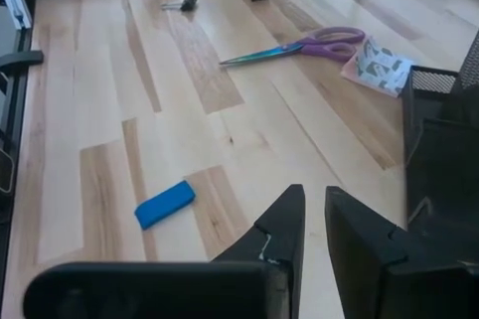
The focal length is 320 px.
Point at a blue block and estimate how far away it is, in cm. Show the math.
Location: (176, 198)
Edge pixels: (138, 219), (191, 188)
Apparent size = √((191 − 138)² + (219 − 188)²) = 61 px
Physical size ≈ 4.9 cm
Distance from the camera = focal length × physical size / apparent size = 320 × 4.9 / 61 = 25.7 cm
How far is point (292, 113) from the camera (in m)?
0.362
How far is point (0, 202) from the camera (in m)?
0.270
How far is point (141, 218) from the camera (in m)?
0.268
